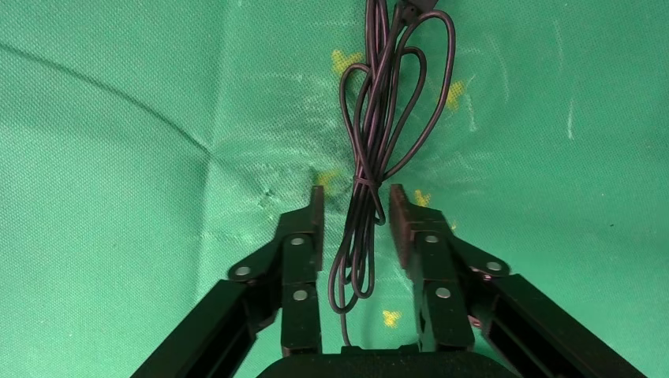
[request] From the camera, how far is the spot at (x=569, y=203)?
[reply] 19.5 cm
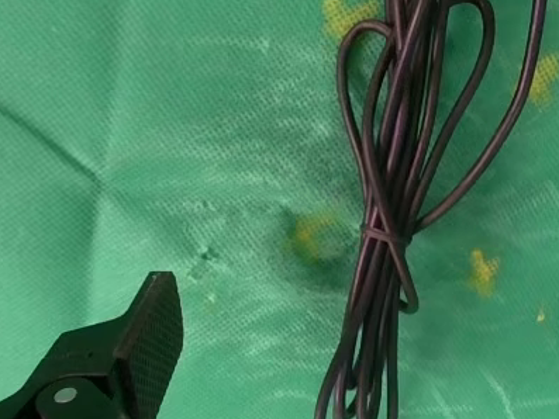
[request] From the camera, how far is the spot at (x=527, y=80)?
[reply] 15.9 cm
